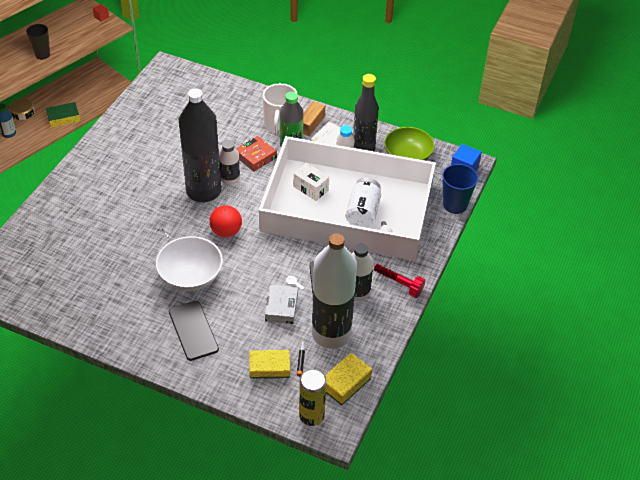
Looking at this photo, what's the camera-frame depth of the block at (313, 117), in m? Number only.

2.65

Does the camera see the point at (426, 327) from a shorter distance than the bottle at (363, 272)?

nope

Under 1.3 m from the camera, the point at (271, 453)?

nope

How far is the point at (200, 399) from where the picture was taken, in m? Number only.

2.12

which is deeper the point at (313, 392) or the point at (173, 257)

point at (173, 257)

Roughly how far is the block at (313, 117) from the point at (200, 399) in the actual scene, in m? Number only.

0.87

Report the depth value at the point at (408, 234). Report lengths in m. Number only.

2.44

